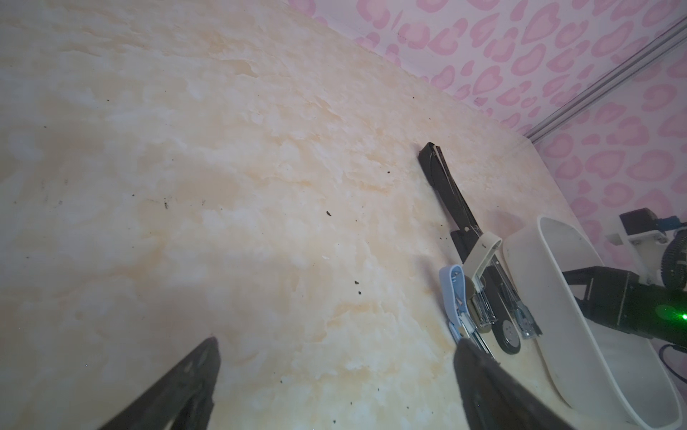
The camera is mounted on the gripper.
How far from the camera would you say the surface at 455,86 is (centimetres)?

63.3

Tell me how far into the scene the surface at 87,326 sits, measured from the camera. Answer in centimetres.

14.3

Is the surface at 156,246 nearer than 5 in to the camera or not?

no

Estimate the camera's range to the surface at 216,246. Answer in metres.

0.196

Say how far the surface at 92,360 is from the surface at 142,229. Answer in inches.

3.1

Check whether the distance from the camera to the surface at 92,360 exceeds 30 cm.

no

